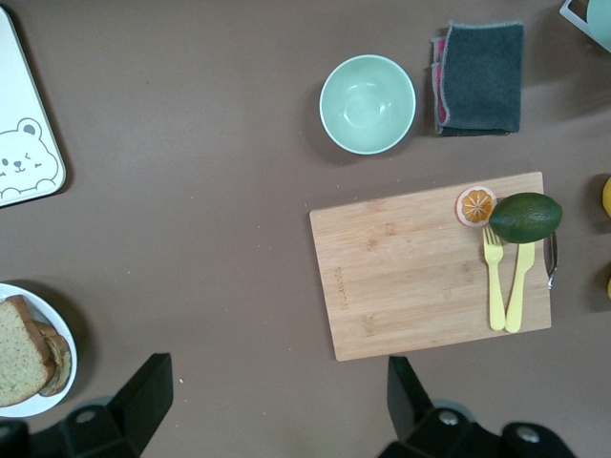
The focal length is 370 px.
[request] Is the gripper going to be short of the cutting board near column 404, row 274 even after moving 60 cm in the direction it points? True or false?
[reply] false
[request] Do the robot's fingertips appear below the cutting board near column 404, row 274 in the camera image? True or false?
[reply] true
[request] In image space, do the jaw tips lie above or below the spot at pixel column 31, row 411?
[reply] above
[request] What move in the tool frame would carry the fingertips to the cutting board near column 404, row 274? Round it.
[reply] 16 cm right / 5 cm down / 37 cm forward
